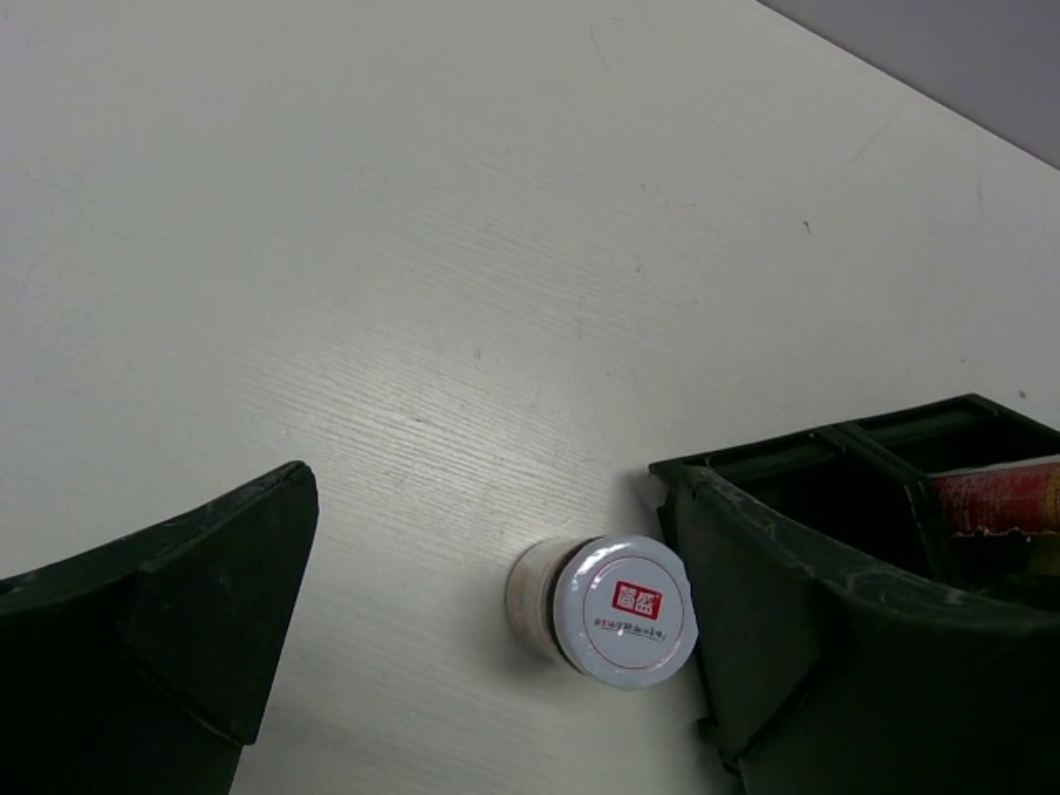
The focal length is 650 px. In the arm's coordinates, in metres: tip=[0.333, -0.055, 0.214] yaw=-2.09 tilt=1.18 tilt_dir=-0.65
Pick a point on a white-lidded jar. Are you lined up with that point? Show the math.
White-lidded jar: at (602, 605)
Where the gripper would land if lowered straight down: (392, 538)
Offset right in the picture ≈ 0.073 m
Offset up in the picture ≈ -0.032 m
Picture right, in the arm's axes = (cos(yaw), sin(yaw)) = (cos(-2.09), sin(-2.09)) = (-0.496, -0.868)
Picture up, in the arm's axes = (-sin(yaw), cos(yaw)) = (0.868, -0.496)
Move = offset right × picture right + offset up × picture up = 0.073 × (-0.496, -0.868) + (-0.032) × (0.868, -0.496) = (-0.064, -0.047) m
Goal = tip + move = (0.333, -0.055) + (-0.064, -0.047) = (0.269, -0.102) m
Length of the move = √((-0.064)² + (-0.047)²) = 0.079 m
Lined up (within 0.02 m)? 0.079 ≥ 0.02, so no
